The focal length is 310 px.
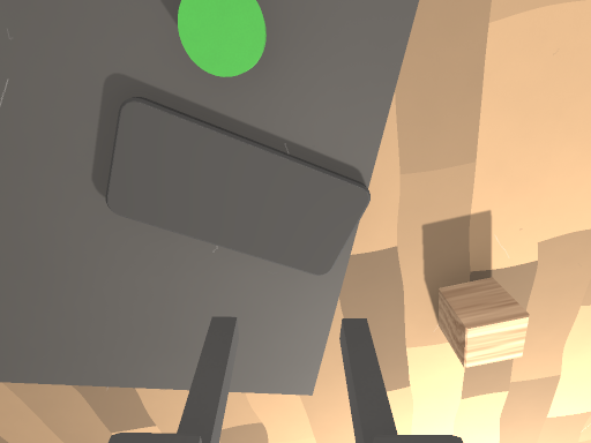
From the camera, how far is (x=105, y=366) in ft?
0.900

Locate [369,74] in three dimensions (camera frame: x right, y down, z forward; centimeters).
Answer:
(4.2, -8.3, 17.7)

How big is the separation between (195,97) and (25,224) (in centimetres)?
14.6

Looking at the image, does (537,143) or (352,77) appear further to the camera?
(537,143)

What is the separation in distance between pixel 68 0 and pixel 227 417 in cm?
35.1

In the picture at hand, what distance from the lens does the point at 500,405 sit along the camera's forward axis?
334mm

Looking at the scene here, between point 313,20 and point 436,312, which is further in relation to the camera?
point 436,312

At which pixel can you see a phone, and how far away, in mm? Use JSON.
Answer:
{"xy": [230, 189], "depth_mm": 196}

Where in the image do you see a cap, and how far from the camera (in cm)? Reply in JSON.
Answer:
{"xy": [222, 35], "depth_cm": 14.9}

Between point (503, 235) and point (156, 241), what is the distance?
0.253m

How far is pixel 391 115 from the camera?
7.42 inches

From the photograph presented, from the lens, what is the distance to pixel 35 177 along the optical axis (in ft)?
0.637

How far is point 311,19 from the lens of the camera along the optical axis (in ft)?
0.536

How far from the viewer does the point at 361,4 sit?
162 mm

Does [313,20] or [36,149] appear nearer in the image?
[313,20]

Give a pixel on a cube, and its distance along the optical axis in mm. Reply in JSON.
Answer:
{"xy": [481, 322], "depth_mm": 216}

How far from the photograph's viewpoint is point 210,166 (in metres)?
0.188

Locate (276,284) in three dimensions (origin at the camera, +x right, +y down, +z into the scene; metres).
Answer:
(-0.015, 0.049, 0.243)

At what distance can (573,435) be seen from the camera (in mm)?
370

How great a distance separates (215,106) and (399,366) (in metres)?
0.275
